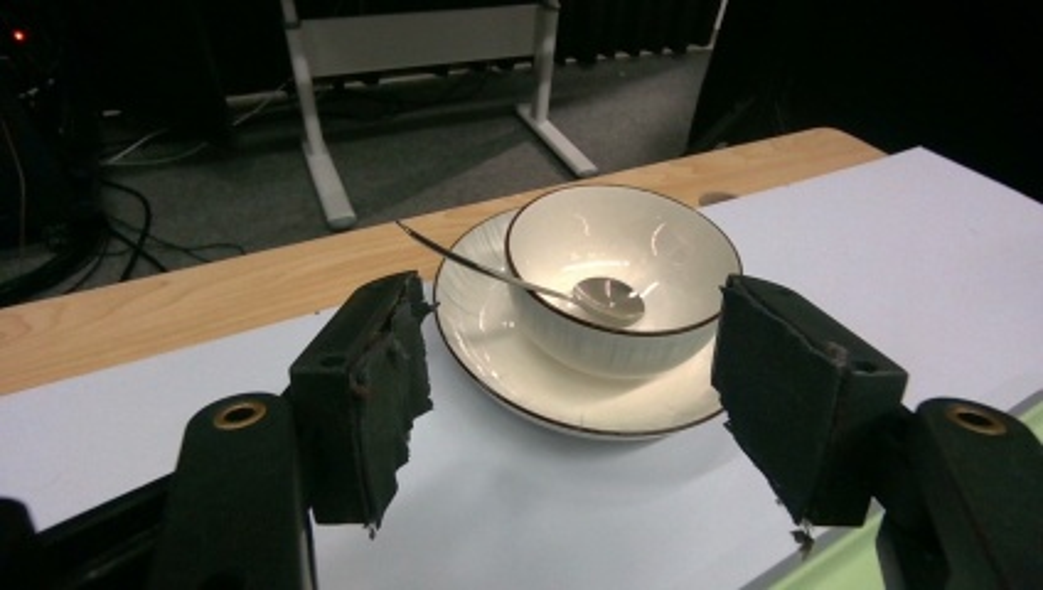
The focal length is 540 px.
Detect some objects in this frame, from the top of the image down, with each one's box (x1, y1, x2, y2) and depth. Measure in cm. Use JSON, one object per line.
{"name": "white metal stand", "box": [280, 0, 598, 231], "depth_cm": 153.6}
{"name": "white bowl", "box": [504, 184, 740, 379], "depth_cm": 29.2}
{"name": "white plate", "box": [433, 211, 721, 440], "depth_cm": 30.5}
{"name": "metal spoon", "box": [396, 221, 644, 327], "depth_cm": 29.5}

